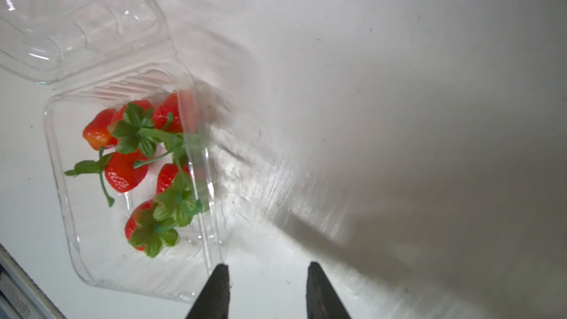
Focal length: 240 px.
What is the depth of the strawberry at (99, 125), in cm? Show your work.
True size: about 2.0 cm
Endpoints: (99, 112), (99, 147)
Size in the image = 147 - 112 = 35 px
Distance from the camera = focal length * true size / size in the image = 240 * 2.0 / 35 = 13.7 cm
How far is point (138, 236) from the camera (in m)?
0.132
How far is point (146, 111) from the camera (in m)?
0.133
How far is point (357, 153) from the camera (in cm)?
10.3
